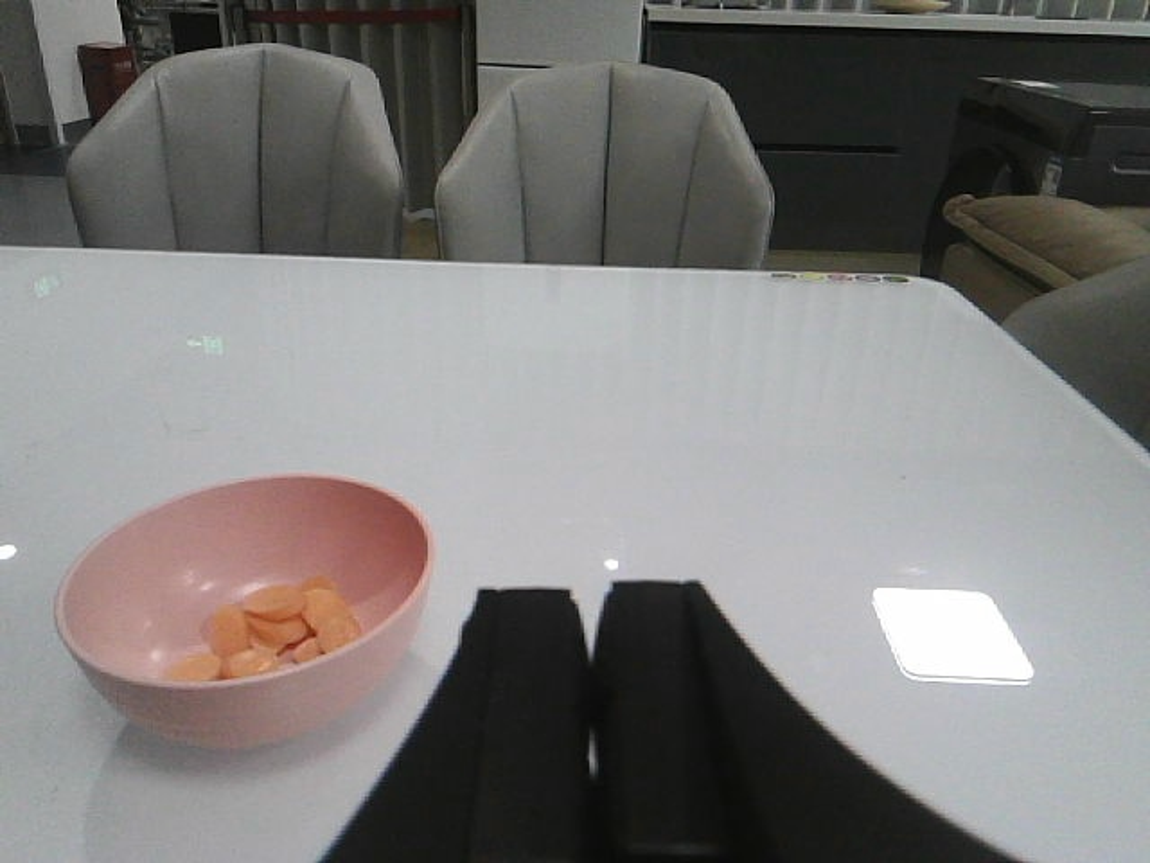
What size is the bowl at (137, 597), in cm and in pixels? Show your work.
Real size ≈ 12.3 cm
Opposite edges: (82, 668), (431, 551)
Size in the image = √((431 - 82)² + (668 - 551)²) = 368 px
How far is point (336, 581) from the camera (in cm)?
38.6
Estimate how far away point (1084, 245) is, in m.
1.319
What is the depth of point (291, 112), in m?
1.340
